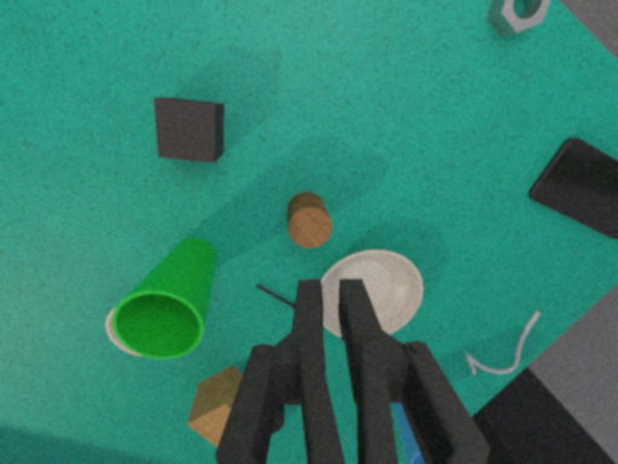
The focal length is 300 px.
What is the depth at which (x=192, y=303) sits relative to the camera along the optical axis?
0.232m

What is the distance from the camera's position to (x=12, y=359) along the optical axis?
0.374m

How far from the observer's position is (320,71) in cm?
27.6

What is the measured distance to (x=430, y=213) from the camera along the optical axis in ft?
1.125

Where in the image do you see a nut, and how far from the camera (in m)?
[509,22], 0.255 m

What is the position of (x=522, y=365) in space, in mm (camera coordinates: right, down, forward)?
(322, 202, 460)

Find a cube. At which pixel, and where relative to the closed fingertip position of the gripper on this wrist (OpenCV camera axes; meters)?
[190,129], offset (-0.105, -0.112, 0.104)

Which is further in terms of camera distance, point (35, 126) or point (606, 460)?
point (606, 460)

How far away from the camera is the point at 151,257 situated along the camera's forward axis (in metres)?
0.335

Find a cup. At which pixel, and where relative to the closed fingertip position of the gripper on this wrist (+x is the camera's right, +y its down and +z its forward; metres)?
(163, 314), offset (-0.145, 0.047, 0.143)

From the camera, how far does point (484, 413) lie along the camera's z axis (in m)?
0.915

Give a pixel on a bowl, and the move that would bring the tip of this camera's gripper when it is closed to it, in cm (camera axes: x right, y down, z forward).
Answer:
[383,285], offset (8.1, 3.6, 23.3)

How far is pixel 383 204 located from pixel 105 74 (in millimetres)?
286

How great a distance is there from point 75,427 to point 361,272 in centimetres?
45.9

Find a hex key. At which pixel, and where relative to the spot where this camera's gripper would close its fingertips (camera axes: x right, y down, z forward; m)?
[275, 296], offset (-0.049, 0.047, 0.225)

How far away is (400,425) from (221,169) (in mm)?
383

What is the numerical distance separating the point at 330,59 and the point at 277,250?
0.197 meters

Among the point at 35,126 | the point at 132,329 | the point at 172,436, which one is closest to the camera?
the point at 132,329

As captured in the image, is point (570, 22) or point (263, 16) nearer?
point (263, 16)

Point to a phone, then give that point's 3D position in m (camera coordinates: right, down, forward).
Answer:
(581, 186), at (0.301, -0.050, 0.337)

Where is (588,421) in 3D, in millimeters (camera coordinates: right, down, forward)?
(1754, 1186, 1911)

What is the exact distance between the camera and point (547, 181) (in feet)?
1.085

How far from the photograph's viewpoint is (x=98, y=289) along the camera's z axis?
345mm
